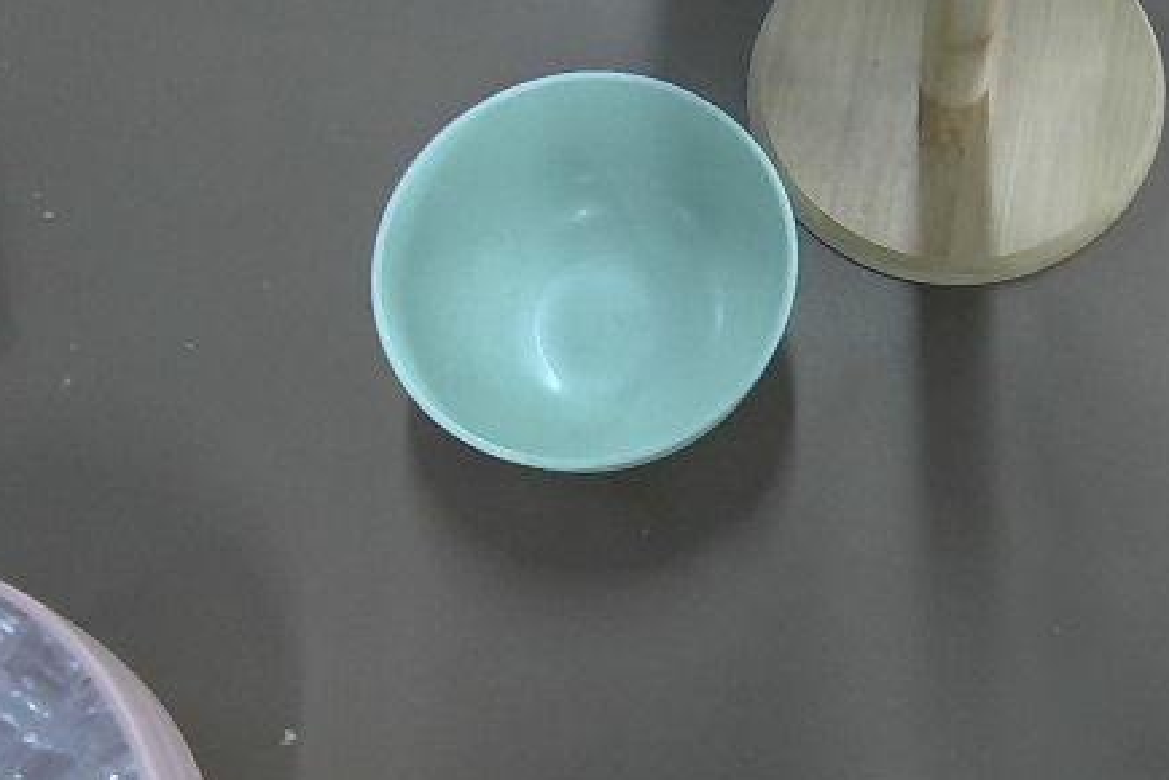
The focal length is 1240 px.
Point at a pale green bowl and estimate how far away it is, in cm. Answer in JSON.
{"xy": [587, 262], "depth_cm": 44.1}
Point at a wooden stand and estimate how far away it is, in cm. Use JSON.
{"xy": [958, 84], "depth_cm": 43.3}
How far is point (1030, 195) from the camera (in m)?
0.438
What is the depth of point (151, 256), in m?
0.463
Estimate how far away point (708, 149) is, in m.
0.409
